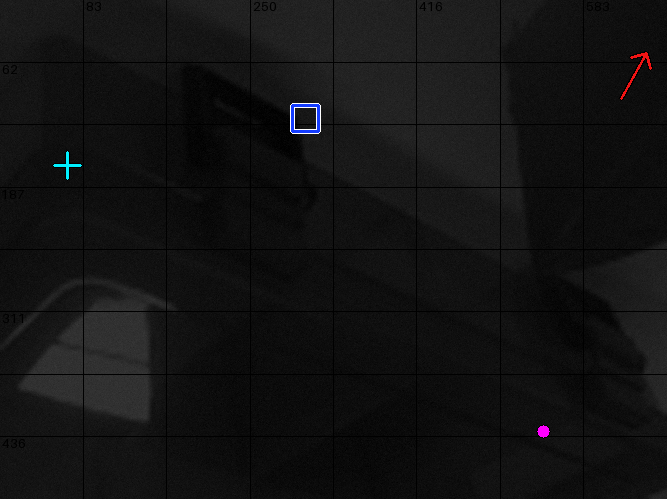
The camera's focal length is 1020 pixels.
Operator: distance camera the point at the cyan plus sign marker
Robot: Its depth is about 162 mm.
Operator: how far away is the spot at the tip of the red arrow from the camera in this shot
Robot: I'd estimate 75 mm.
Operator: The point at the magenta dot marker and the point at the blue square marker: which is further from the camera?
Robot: The point at the magenta dot marker, it's more distant.
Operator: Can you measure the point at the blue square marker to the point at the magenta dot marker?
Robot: roughly 95 mm
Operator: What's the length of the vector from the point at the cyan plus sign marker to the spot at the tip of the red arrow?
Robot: Looks like 108 mm.
